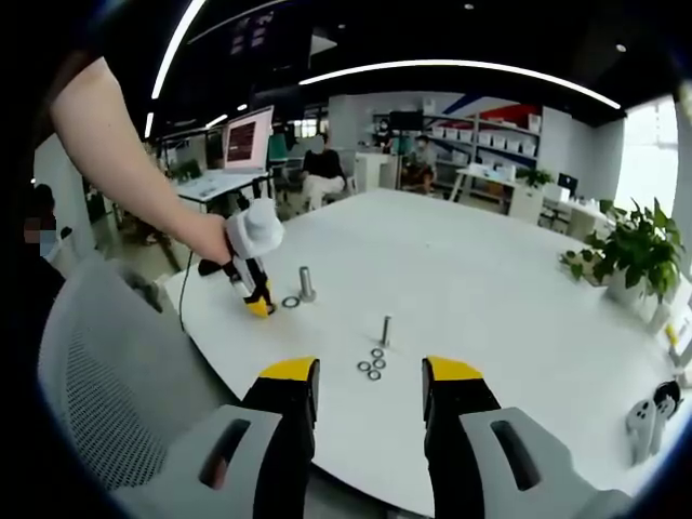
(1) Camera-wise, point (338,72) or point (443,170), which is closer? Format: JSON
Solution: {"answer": "point (338,72)"}
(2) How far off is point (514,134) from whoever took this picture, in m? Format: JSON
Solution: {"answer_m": 3.56}
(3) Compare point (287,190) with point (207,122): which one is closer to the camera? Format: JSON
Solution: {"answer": "point (287,190)"}
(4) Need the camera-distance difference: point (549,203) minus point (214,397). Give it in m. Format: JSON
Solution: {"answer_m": 2.95}
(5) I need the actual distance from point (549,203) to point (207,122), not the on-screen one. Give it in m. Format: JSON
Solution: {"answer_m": 7.92}
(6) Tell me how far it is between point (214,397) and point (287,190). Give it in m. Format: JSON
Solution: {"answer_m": 3.12}
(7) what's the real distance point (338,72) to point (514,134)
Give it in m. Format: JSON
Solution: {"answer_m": 3.86}
